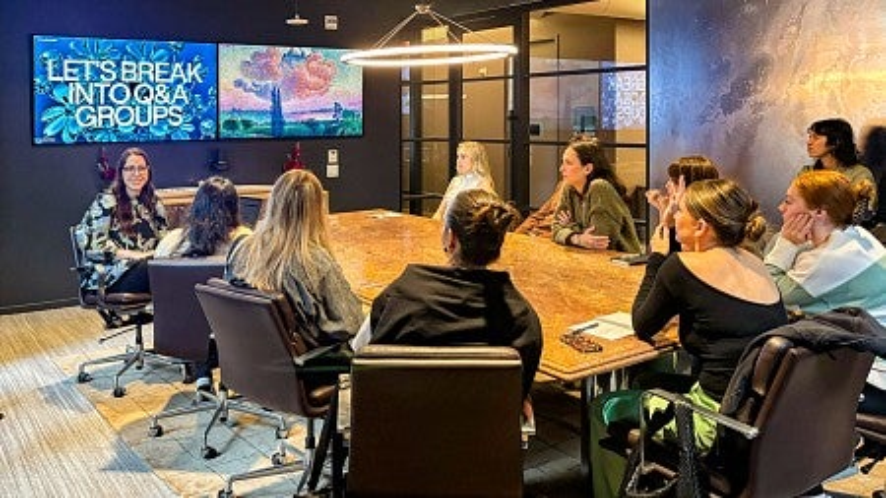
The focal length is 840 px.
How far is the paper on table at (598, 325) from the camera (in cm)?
259.0
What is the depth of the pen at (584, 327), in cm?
259.0
